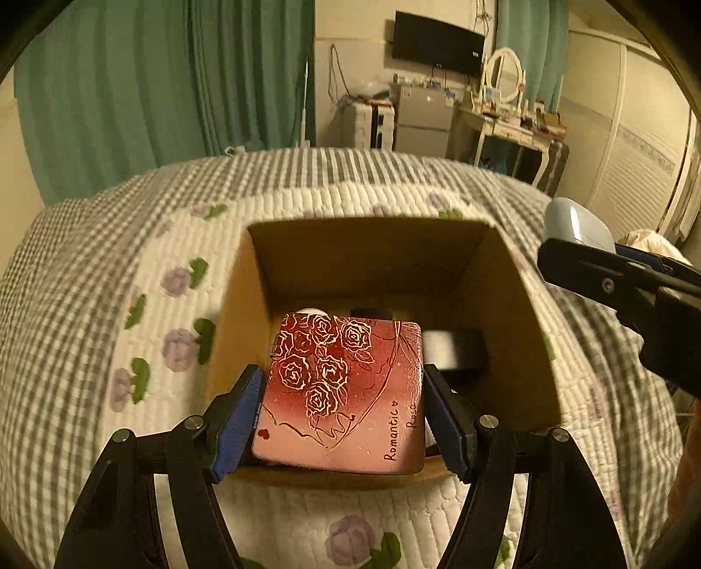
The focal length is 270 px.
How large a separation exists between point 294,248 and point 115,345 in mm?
233

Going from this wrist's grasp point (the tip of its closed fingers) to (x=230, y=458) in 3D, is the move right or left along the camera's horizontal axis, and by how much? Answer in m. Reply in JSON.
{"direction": "left", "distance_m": 0.034}

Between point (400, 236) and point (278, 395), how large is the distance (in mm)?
171

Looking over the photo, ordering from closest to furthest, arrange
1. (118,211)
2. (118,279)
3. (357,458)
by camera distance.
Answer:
(357,458) → (118,279) → (118,211)

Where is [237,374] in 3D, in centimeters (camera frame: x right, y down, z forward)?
(-7.0, 5.1, 16.9)

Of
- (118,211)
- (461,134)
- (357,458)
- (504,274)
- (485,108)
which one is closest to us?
(357,458)

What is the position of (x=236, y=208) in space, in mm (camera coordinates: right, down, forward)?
(-157, -139, 373)

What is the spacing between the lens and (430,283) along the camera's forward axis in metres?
0.277

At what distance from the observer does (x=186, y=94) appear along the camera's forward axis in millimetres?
1269

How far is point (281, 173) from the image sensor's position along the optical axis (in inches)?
17.04

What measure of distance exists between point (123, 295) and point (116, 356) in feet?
0.269

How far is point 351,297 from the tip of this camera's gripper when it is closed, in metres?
0.161

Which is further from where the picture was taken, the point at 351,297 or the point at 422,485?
the point at 351,297

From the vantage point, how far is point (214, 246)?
0.323 meters

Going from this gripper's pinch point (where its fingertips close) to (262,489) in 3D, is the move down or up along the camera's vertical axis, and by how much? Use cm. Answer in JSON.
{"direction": "down", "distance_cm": 12.0}

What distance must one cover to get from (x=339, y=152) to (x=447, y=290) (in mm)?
373

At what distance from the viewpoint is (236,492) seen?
0.166 metres

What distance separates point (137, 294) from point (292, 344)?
0.273 m

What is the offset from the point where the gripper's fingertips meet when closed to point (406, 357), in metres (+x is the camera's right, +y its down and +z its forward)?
(0.028, -0.010, -0.020)

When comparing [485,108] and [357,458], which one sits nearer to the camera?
[357,458]

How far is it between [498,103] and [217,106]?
220.4 cm

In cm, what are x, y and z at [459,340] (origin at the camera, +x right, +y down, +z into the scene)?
(10.7, 3.7, 22.3)

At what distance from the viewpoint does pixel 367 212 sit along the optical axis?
14.52 inches

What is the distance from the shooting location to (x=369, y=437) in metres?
0.090

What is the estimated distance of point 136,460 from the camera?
0.053 m

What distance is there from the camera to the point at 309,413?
0.315 feet

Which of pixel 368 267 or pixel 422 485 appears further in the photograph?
pixel 368 267
